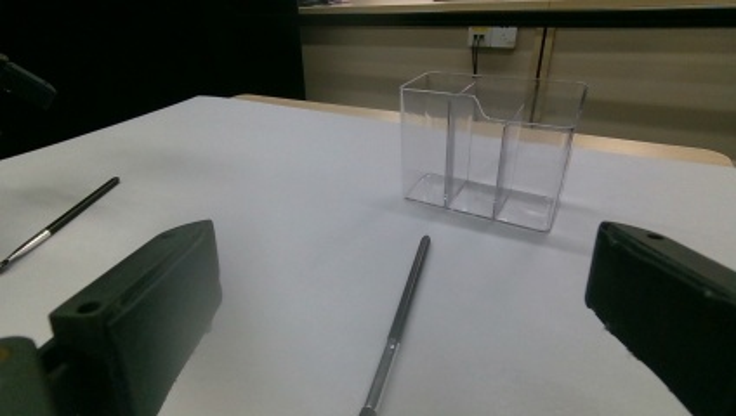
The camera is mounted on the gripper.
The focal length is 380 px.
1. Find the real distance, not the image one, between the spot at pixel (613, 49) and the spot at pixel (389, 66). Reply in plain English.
Straight line: 0.835 m.
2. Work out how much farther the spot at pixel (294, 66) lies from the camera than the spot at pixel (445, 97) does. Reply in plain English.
It's 1.200 m farther away.
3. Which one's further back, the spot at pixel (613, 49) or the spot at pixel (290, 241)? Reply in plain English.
The spot at pixel (613, 49) lies farther out.
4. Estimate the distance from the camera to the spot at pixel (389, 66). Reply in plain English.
That's 1.654 m.
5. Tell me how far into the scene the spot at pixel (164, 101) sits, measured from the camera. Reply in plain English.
Close to 1.086 m.
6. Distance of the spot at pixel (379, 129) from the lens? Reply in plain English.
0.504 m from the camera.
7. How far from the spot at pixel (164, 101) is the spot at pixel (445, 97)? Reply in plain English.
That's roughly 1.060 m.
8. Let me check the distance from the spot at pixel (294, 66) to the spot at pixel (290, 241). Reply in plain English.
That's roughly 1.329 m.
